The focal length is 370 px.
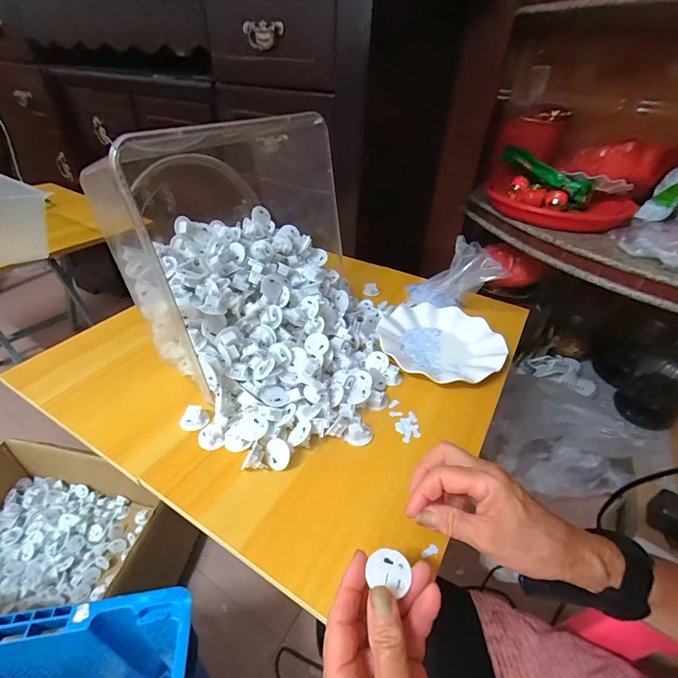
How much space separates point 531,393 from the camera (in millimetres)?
939

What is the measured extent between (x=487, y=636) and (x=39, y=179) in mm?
1795

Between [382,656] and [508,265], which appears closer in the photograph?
[382,656]

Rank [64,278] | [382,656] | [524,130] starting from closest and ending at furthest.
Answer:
[382,656] → [524,130] → [64,278]

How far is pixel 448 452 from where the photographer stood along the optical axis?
0.337m

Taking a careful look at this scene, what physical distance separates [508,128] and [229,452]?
111.7 cm

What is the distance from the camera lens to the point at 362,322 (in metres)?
0.590

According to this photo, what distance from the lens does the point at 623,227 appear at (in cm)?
85.6

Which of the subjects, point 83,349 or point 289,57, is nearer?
point 83,349

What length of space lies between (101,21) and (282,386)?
1057mm

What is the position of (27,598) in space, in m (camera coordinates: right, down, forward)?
(-0.603, 0.503, 0.715)

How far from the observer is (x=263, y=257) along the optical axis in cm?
53.9

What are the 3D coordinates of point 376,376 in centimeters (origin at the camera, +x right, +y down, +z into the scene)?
(5.0, 5.1, 49.8)

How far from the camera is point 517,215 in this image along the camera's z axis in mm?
928

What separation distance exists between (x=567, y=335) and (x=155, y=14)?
147.0 centimetres

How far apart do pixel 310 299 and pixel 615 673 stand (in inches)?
20.00

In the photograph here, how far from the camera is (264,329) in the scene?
0.477m

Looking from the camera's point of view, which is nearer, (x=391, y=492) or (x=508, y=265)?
(x=391, y=492)

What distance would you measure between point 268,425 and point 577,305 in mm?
1242

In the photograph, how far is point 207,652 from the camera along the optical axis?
0.698m

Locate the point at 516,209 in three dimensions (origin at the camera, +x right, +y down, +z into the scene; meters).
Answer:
(0.442, -0.322, 0.921)

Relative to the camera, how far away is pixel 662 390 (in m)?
1.026

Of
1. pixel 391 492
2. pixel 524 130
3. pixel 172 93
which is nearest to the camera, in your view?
pixel 391 492
